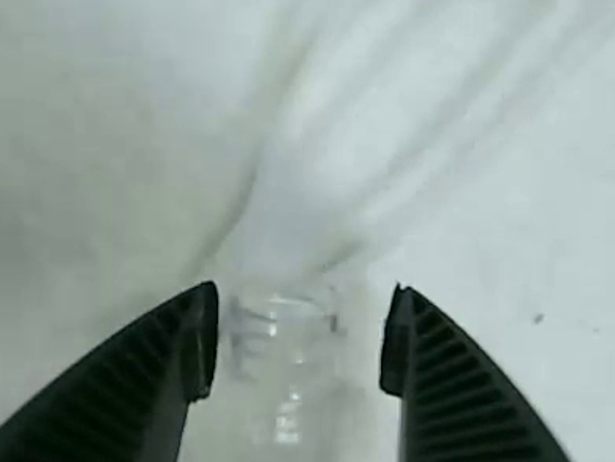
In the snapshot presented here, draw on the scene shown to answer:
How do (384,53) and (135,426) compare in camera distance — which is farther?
(384,53)

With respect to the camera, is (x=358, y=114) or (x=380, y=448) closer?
(x=358, y=114)

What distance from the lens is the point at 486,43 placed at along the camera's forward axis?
124mm

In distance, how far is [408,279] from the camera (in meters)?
0.137

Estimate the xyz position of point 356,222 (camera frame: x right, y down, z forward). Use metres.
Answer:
(0.009, -0.002, 0.133)

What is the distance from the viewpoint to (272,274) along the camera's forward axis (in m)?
0.135

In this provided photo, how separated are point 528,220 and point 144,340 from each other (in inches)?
2.87

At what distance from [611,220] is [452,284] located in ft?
0.101

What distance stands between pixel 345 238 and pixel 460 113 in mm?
30

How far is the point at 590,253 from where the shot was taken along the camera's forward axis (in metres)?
0.137

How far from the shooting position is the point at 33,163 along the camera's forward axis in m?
0.126

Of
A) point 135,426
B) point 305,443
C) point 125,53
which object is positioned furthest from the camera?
point 305,443

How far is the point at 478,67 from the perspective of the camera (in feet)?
0.411

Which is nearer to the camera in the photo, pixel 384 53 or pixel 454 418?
pixel 454 418

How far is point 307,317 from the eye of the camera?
13.8 cm

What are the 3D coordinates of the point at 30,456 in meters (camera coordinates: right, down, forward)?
(-0.035, 0.029, 0.089)

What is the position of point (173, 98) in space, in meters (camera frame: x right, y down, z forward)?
(-0.024, -0.023, 0.124)

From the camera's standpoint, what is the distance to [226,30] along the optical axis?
0.397ft

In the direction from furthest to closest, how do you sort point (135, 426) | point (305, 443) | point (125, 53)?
point (305, 443) > point (125, 53) > point (135, 426)

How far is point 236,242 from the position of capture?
133mm

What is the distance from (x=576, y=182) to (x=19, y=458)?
0.103 metres

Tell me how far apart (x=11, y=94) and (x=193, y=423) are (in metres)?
0.072

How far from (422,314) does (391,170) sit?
2.6cm
